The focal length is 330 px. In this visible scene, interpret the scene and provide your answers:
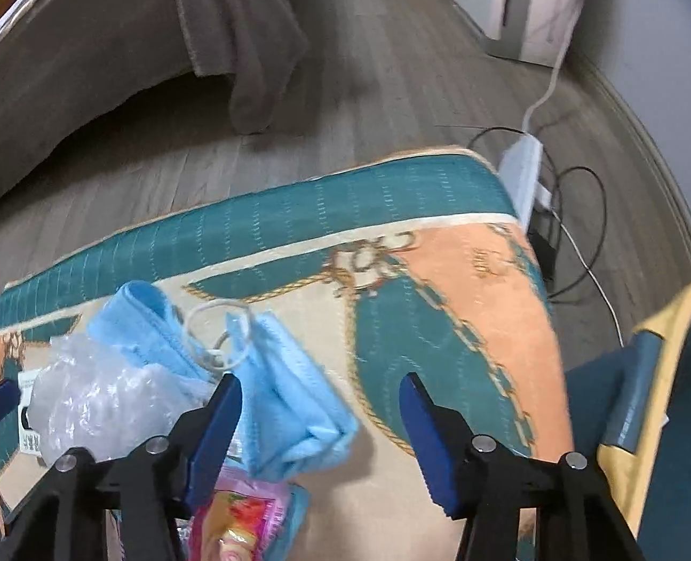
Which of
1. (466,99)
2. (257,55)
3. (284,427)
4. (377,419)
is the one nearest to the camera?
(284,427)

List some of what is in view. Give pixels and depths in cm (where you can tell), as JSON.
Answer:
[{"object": "yellow-rimmed bin", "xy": [672, 359]}, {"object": "patterned cloth", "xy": [458, 283], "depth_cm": 16.8}, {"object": "pink snack wrapper", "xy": [228, 550], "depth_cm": 10.5}]

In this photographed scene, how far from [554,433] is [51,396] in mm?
252

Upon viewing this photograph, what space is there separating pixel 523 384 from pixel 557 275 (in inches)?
13.98

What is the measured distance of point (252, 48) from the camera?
1.505 feet

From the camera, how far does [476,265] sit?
0.17m

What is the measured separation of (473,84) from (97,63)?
2.559 ft

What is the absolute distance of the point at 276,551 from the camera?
0.379 ft

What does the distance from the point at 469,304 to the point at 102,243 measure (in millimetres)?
262

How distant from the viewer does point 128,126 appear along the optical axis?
0.67 meters

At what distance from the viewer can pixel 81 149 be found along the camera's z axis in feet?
2.24

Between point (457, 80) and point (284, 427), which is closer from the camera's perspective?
point (284, 427)

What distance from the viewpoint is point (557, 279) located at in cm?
41.1

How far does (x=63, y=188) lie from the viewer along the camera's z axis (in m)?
0.63

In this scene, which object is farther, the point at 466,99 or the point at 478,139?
the point at 466,99

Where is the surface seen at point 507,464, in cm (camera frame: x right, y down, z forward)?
(4.1, 4.4, 6.4)

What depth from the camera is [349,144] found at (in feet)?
1.77

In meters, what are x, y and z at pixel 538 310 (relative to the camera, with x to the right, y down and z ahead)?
(0.108, 0.015, 0.160)
